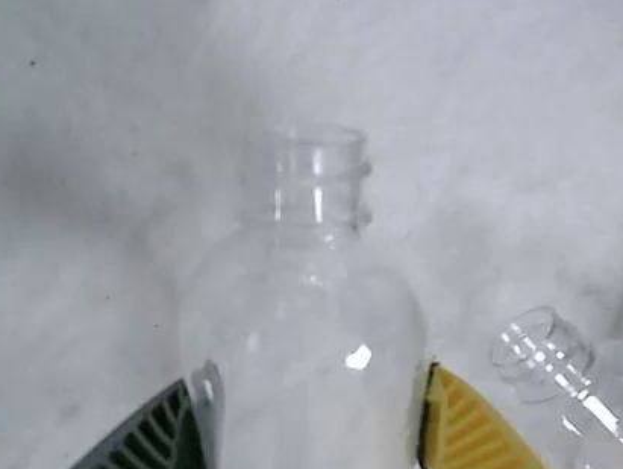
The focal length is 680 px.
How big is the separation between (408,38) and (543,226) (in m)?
0.058

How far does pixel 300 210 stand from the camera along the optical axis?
0.513 feet

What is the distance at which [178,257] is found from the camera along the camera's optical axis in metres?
0.159

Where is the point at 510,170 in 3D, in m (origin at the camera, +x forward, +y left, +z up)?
(0.174, -0.050, 0.016)

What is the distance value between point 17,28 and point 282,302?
0.084 metres

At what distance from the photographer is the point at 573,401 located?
0.176m

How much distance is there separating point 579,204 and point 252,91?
0.287ft

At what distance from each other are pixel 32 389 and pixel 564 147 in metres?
0.142

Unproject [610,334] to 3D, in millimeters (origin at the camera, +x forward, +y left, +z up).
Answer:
(178, -78, -26)

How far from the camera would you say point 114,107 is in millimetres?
157

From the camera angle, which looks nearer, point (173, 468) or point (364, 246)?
point (173, 468)

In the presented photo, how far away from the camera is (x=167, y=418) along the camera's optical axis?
11.6cm

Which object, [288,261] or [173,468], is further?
[288,261]

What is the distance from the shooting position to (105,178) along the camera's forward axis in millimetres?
157

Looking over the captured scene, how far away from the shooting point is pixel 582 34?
0.179m

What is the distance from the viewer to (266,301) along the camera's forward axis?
14.8cm

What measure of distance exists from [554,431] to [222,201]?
0.103 m

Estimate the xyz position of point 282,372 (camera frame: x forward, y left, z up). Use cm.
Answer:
(14.3, 0.6, -2.9)

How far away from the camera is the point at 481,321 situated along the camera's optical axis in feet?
0.565

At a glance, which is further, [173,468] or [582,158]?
[582,158]

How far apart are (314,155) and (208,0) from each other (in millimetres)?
43
